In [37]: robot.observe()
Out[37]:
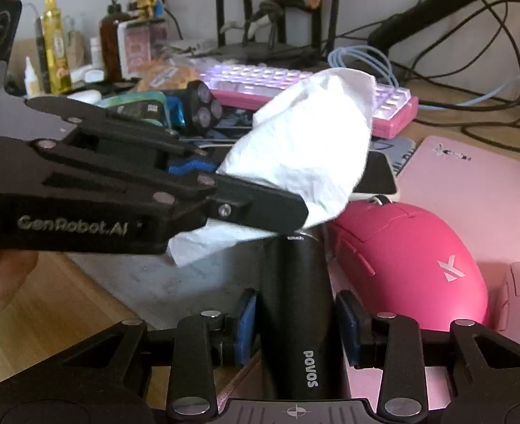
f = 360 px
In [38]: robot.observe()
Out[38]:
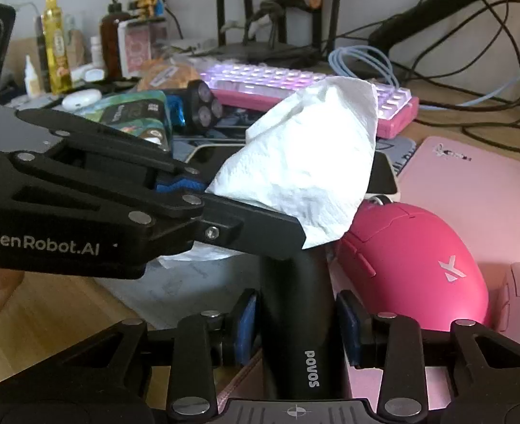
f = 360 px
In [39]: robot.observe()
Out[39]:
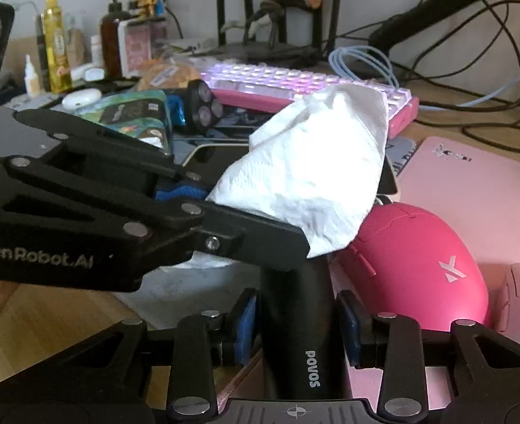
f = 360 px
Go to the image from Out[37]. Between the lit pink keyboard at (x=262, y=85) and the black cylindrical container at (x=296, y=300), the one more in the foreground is the black cylindrical container.
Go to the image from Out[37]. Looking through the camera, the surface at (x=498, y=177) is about 26.6 cm away.
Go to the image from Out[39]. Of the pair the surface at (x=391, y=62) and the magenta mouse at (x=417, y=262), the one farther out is the surface at (x=391, y=62).
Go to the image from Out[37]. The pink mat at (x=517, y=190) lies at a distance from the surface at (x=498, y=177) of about 2.2 cm.
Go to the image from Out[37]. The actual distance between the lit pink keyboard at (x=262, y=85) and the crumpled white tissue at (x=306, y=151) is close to 30.6 cm.
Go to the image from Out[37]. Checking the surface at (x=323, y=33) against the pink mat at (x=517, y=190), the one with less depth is the pink mat at (x=517, y=190).
